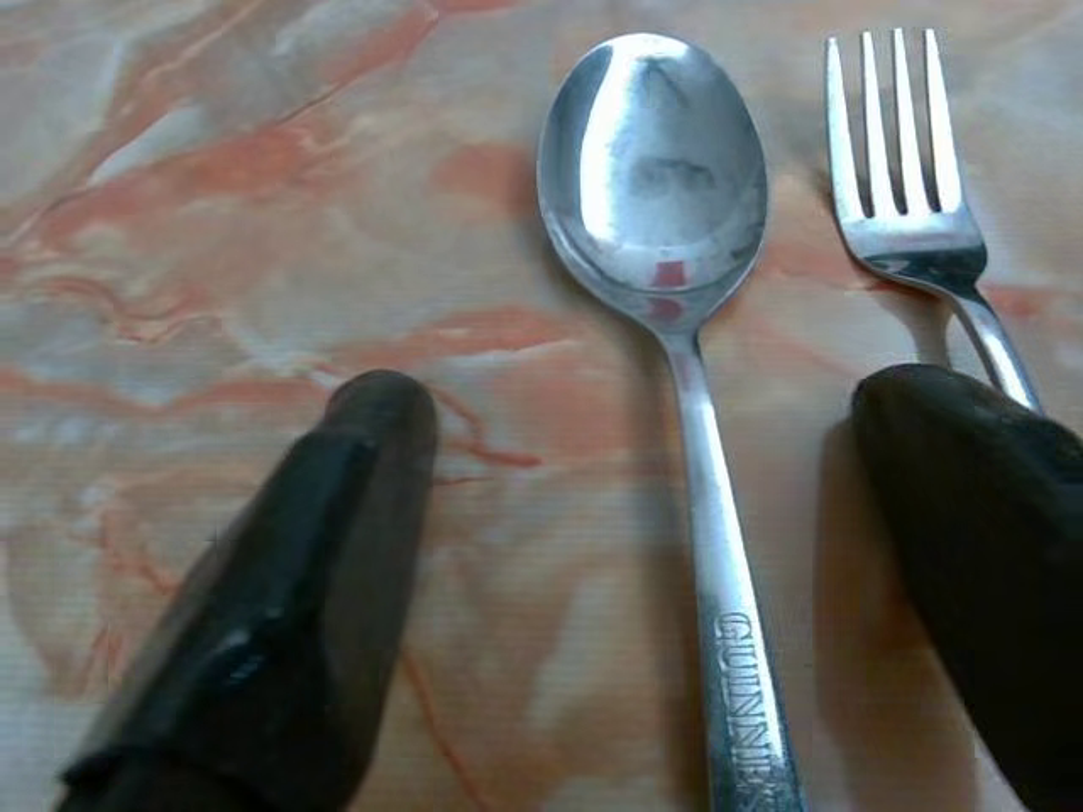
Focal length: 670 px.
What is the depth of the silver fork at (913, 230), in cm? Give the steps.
Real size ~ 2.3 cm
Edge pixels: (851, 249), (969, 215)
Size in pixels = sqrt((969 - 851)**2 + (249 - 215)**2) = 123 px
Depth = focal length * real size / size in pixels = 670 * 2.3 / 123 = 12.5 cm
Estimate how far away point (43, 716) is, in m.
0.09
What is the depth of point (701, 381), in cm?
10.8
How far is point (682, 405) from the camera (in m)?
0.11
